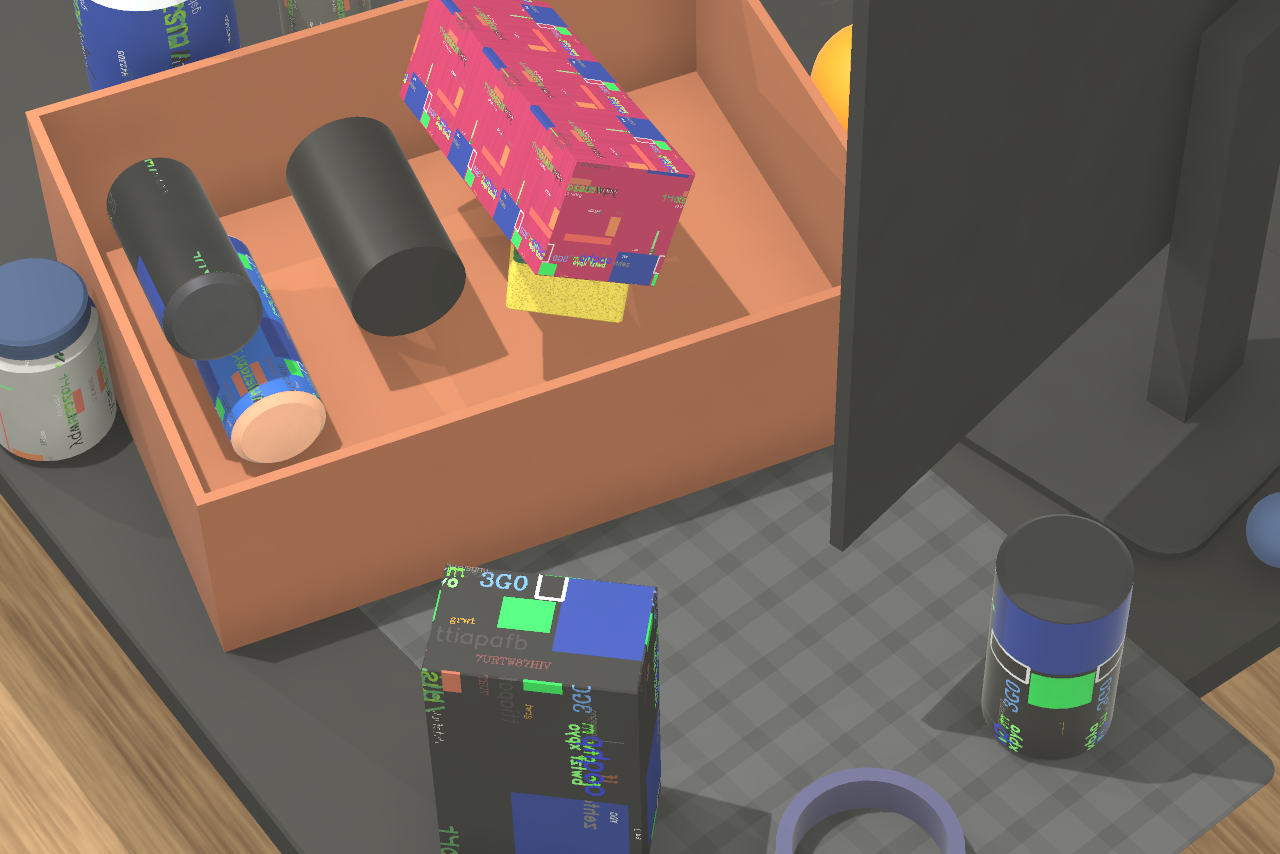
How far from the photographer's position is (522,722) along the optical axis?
1534mm

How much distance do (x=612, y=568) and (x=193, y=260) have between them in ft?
0.888

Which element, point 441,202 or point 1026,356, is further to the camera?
point 441,202

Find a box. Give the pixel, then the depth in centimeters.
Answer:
(543, 713), 152.6 centimeters

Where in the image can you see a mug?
[375, 226]

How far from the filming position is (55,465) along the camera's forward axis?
1808mm

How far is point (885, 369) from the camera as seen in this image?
4.995 ft

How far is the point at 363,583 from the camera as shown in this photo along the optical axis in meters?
1.730

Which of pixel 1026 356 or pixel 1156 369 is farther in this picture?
pixel 1156 369

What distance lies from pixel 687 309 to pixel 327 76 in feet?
0.790

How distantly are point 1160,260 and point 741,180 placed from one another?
0.245m

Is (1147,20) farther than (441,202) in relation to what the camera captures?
No

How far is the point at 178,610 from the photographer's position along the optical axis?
174.3 centimetres

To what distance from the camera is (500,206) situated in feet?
5.672

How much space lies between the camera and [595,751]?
154.3 cm

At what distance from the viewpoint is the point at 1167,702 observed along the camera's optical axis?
1.695 meters

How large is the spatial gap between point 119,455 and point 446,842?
326mm

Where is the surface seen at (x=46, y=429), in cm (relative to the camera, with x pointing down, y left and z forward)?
(0.1, 31.6, 178.3)

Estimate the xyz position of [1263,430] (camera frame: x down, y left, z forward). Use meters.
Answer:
(0.002, -0.335, 1.797)
